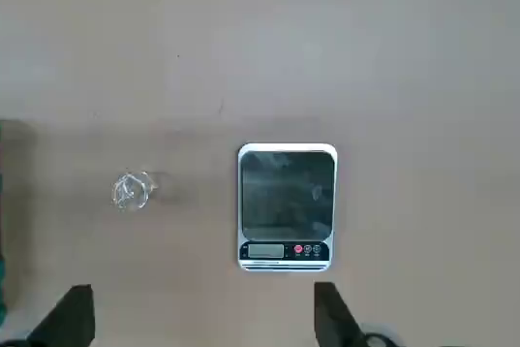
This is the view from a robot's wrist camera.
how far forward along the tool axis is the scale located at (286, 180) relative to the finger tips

approx. 0.40 m

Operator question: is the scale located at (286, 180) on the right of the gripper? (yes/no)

yes

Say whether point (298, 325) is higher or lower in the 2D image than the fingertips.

lower

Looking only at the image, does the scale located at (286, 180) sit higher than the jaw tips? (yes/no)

yes

